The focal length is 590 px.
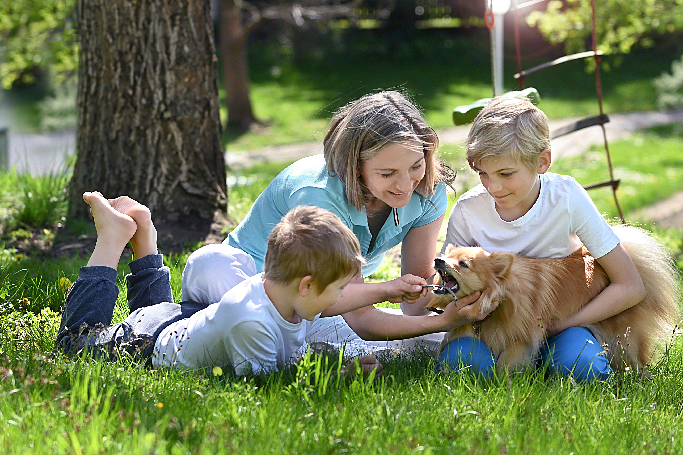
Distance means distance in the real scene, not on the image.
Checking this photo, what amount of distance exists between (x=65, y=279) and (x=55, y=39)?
589 centimetres

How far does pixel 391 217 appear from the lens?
3.02 metres

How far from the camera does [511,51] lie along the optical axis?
21.6m

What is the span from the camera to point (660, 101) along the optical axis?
14617 mm

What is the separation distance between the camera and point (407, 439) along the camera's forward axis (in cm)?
198

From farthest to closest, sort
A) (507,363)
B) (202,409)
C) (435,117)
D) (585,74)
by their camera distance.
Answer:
(585,74) > (435,117) > (507,363) > (202,409)

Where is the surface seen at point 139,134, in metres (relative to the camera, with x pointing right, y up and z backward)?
(-1.54, 0.71, -4.45)

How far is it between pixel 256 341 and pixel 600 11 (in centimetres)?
689

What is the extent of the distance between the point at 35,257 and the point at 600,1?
23.1 ft

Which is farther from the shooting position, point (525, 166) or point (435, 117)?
point (435, 117)

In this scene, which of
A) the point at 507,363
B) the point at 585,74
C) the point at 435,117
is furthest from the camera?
the point at 585,74

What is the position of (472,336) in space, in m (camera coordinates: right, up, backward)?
(0.65, -0.54, -2.90)

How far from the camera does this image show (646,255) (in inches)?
116

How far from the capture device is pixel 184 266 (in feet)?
12.5

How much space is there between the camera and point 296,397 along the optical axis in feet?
7.32

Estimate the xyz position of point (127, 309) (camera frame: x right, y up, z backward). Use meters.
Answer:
(-1.19, -0.45, -3.25)

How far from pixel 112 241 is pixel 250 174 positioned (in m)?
5.52

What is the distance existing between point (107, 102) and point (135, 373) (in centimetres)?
271

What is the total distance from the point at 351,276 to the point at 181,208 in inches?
98.0

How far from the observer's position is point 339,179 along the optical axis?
2.82 metres

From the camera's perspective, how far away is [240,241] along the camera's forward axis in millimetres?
3094

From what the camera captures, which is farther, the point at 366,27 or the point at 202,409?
the point at 366,27

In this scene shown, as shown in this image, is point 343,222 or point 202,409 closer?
point 202,409
